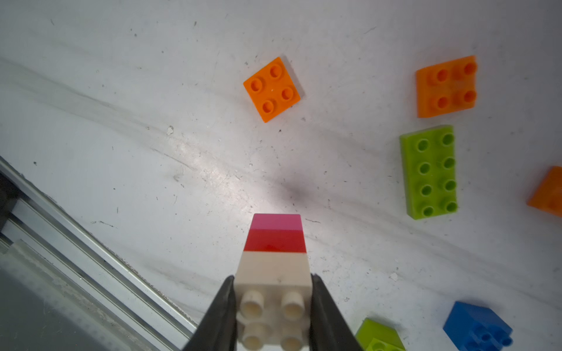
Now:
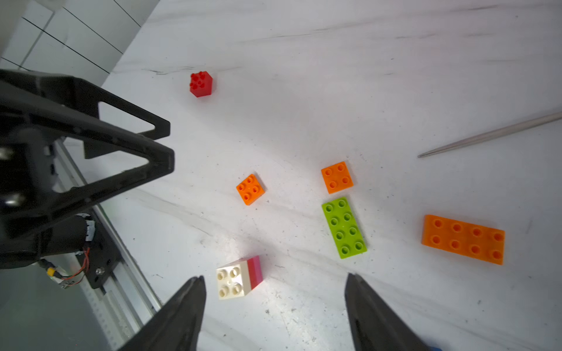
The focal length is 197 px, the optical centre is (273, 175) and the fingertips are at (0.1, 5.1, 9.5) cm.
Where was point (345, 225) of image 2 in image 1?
[441, 174]
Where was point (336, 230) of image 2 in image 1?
[425, 181]
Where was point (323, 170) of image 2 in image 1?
[430, 71]
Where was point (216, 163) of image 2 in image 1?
[191, 20]
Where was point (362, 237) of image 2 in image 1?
[457, 192]
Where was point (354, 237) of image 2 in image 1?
[449, 194]
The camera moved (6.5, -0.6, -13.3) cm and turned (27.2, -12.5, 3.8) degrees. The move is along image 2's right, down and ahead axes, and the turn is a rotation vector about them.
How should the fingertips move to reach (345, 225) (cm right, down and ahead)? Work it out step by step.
Match in image 1: (441, 174)
Lens distortion: small
Corrected for the turn = (441, 174) rotated by (-27.2, 12.5, -3.8) degrees = (568, 271)
Disparity in x = 568 - 345 = 223 px
Pixels from centre = 568 - 273 = 295 px
Depth = (focal length * move right - pixels from centre * move ahead) / disparity = (197 * 6.5 - 295 * (-13.3)) / 223 = (1280.5 - (-3923.5)) / 223 = 5204 / 223 = 23.3 cm
Right of the camera ≈ 8.5 cm
Down from the camera ≈ 5.5 cm
From the fingertips = (right, down, depth) - fingertips = (8.5, 5.5, 23.3) - (0.1, 5.1, 9.5) = (8.4, 0.4, 13.8) cm
Between the fingers? no
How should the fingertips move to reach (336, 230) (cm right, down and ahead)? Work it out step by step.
Match in image 1: (425, 181)
Lens distortion: small
Corrected for the turn = (425, 181) rotated by (-27.2, 12.5, -3.8) degrees = (546, 283)
Disparity in x = 546 - 336 = 210 px
Pixels from centre = 546 - 273 = 273 px
Depth = (focal length * move right - pixels from centre * move ahead) / disparity = (197 * 6.5 - 273 * (-13.3)) / 210 = (1280.5 - (-3630.9)) / 210 = 4911.4 / 210 = 23.4 cm
Right of the camera ≈ 7.5 cm
Down from the camera ≈ 6.1 cm
From the fingertips = (right, down, depth) - fingertips = (7.5, 6.1, 23.4) - (0.1, 5.1, 9.5) = (7.4, 1.0, 13.9) cm
Between the fingers? no
